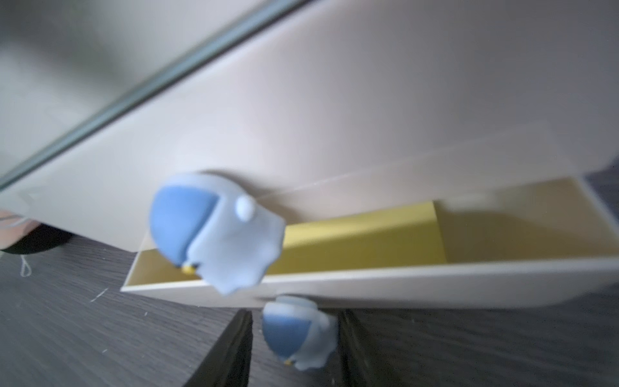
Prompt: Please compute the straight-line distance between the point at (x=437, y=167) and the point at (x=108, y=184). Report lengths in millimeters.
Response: Somewhere around 90 mm.

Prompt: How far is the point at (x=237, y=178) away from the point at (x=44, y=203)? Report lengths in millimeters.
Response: Approximately 79 mm.

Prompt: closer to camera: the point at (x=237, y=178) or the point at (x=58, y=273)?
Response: It looks like the point at (x=237, y=178) is nearer.

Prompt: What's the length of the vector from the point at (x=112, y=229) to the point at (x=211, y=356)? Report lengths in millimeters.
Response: Straight line: 65 mm.

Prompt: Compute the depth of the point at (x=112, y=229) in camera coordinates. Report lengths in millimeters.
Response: Depth: 91 mm.

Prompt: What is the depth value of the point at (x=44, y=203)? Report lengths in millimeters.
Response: About 78 mm.

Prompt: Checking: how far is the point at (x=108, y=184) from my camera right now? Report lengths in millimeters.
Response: The depth is 65 mm.

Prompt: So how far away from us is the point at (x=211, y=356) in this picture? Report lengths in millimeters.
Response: The depth is 69 mm.

